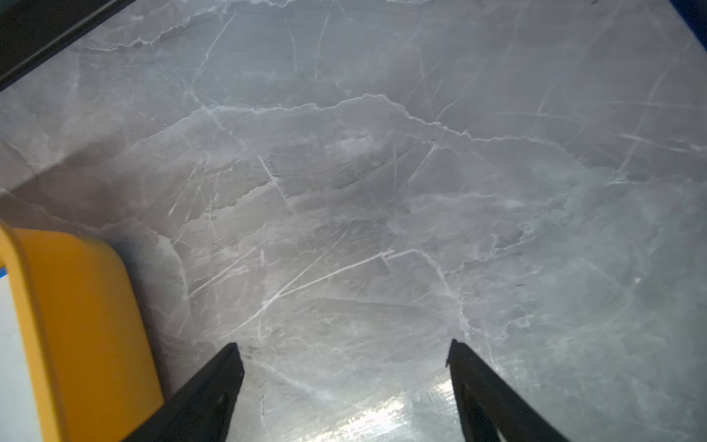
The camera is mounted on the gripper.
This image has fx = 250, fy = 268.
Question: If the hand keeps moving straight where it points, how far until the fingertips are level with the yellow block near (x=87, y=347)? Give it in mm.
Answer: 35 mm

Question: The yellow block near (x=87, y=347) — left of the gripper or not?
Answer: Yes

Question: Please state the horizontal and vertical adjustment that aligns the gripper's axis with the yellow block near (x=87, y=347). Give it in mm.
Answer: Left: 155 mm and down: 42 mm

